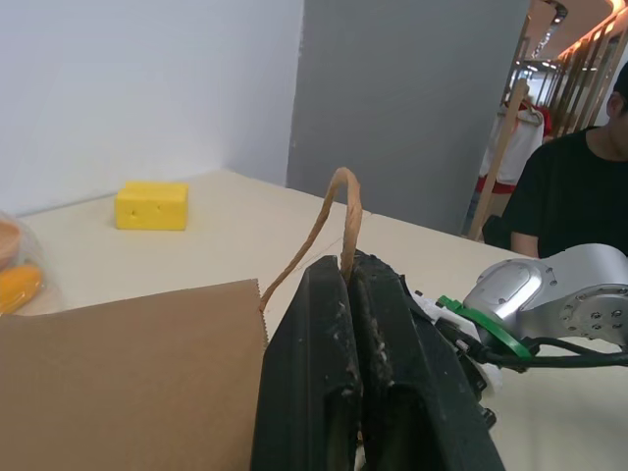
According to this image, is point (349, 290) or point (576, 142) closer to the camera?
point (349, 290)

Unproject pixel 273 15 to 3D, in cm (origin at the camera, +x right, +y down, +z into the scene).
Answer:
(-9.3, -50.6, 87.1)

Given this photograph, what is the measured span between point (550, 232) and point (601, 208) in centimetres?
11.8

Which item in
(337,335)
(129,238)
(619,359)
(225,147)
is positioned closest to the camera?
(337,335)

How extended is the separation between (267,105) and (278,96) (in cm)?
4.8

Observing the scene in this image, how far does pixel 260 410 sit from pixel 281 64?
3.272ft

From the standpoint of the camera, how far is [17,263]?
39.5 cm

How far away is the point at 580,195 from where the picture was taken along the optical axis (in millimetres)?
913

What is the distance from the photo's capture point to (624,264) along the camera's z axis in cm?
26.6

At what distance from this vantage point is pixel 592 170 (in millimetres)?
904

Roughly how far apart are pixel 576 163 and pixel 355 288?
106.1cm

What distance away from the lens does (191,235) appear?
1.859ft

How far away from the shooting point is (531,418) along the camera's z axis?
33.2 cm

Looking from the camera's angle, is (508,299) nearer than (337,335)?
No

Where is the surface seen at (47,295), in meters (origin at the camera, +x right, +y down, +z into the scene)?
(-0.265, 0.058, 0.380)

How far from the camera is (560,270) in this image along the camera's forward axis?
0.283 m

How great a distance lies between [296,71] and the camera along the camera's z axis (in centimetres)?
100.1

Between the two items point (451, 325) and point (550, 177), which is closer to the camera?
point (451, 325)

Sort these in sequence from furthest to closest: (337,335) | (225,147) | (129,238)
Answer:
(225,147), (129,238), (337,335)

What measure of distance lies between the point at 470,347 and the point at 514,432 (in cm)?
11.7

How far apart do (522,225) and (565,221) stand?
95 millimetres

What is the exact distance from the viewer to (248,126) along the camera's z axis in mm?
920

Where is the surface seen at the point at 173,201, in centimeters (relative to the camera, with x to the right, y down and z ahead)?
(-20.0, -5.1, 54.7)
